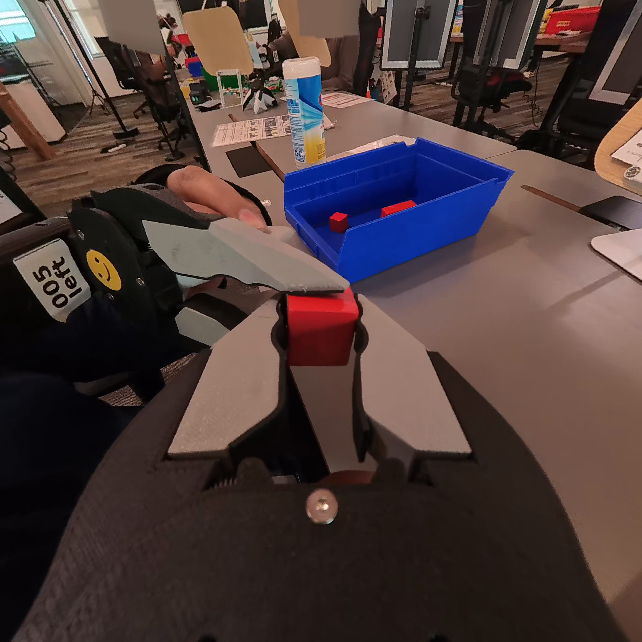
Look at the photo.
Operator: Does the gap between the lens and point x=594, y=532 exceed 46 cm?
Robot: No
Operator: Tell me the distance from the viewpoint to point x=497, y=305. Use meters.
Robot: Roughly 0.361 m.
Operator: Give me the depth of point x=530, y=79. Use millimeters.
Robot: Somewhere near 3619 mm.
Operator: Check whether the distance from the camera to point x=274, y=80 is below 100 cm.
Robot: No
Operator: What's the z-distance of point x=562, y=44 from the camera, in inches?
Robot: The depth is 69.4 in.
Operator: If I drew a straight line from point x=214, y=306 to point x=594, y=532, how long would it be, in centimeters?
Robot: Somewhere around 32.2 cm.
